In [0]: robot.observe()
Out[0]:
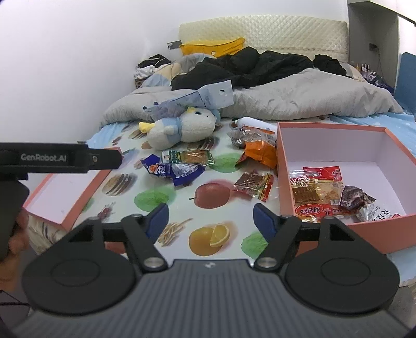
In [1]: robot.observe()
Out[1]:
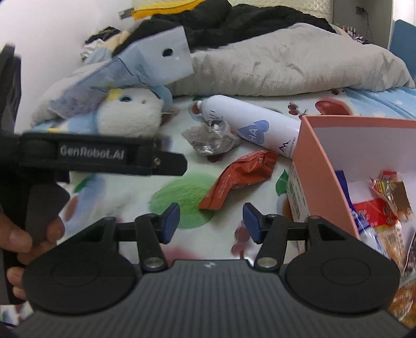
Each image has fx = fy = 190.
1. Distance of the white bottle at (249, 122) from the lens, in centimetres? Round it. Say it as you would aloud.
Twenty-nine centimetres.
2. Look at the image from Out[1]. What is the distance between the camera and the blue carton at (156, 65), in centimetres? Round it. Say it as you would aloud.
Twenty-nine centimetres.
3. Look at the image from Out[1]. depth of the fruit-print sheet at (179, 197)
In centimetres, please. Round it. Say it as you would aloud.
Twenty-six centimetres.
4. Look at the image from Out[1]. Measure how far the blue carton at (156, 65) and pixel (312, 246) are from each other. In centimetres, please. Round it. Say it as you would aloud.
Thirty-three centimetres.
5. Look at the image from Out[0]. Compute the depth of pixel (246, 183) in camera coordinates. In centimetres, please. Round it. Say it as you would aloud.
Forty-five centimetres.
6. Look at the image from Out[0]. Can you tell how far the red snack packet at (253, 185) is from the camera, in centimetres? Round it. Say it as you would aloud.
Forty-four centimetres.
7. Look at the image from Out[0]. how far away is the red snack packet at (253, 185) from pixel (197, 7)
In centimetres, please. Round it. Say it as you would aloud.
Two hundred thirteen centimetres.
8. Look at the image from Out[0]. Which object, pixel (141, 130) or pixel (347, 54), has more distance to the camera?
Pixel (347, 54).
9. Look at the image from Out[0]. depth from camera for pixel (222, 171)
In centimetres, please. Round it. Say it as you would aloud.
Fifty-one centimetres.
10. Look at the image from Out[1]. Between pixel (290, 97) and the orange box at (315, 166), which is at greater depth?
Pixel (290, 97).
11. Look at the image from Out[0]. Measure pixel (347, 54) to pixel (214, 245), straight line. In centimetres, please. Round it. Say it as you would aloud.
Two hundred twenty-six centimetres.
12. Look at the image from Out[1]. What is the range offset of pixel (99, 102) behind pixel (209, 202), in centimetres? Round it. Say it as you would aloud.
Eight centimetres.
